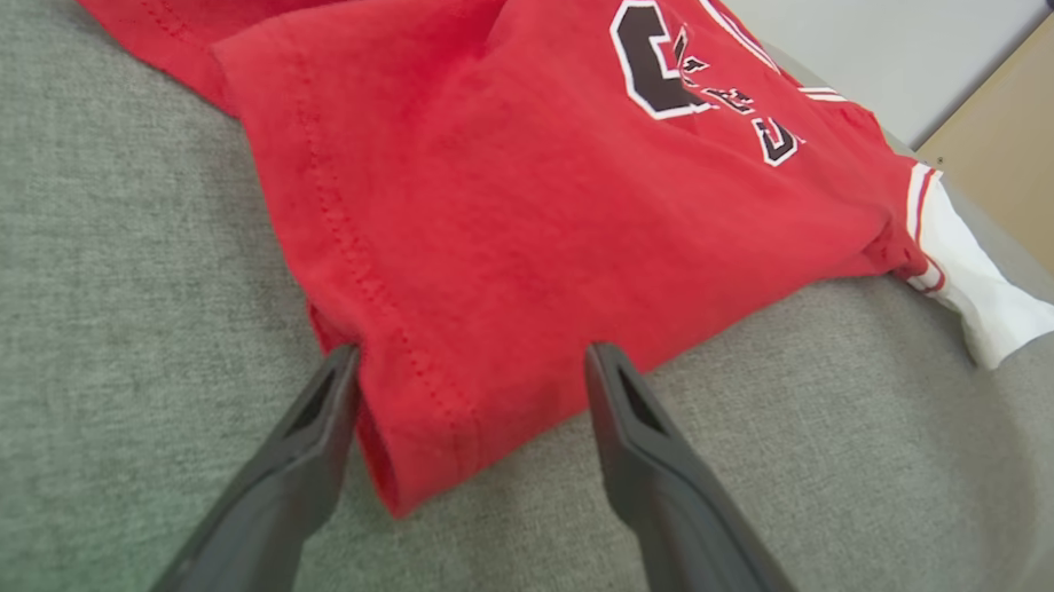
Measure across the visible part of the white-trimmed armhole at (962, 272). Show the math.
Real span ≈ 8.0 cm
Opposite edges: (907, 212), (1027, 342)
Span in pixels = √((1027 − 907)² + (342 − 212)²) = 177 px
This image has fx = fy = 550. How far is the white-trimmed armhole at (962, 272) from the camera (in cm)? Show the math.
Distance = focal length × real span / span in pixels = 550 × 8.0 / 177 = 24.9 cm
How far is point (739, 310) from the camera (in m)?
0.165
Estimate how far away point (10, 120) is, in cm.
11.1
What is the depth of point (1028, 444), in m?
0.223
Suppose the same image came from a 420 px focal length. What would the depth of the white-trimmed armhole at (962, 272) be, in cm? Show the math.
Distance = focal length × real span / span in pixels = 420 × 8.0 / 177 = 19.0 cm
